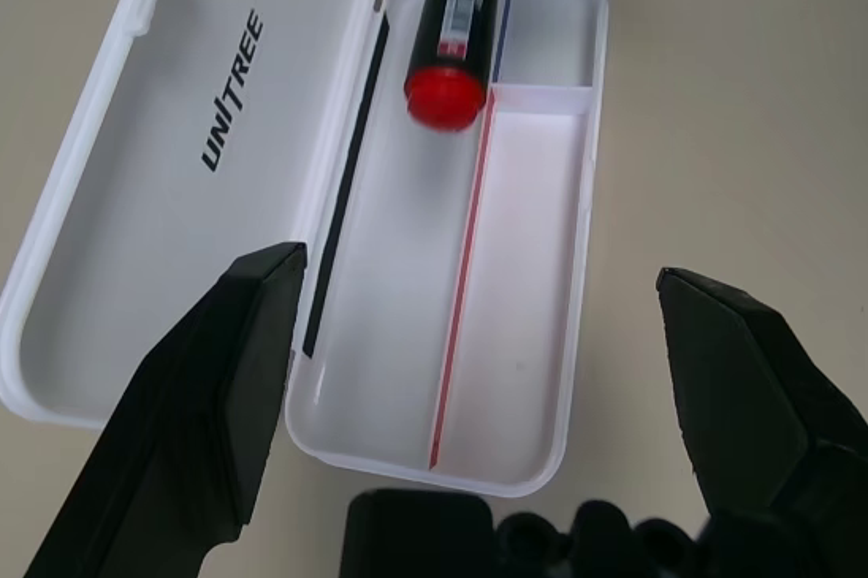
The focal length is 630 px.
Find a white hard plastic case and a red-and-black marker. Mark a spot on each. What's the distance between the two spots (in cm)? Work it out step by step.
White hard plastic case: pixel (431, 376), depth: about 19.9 cm
Red-and-black marker: pixel (452, 54), depth: about 15.3 cm
Offset in the image plane: about 8.8 cm
Depth offset = 19.9 - 15.3 = 4.6 cm
Distance = sqrt(offset in the image plane^2 + depth offset^2) = sqrt(8.8^2 + 4.6^2) = 9.9 cm
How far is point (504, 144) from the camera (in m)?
0.226
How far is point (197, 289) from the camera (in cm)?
17.3
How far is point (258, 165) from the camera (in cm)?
19.6
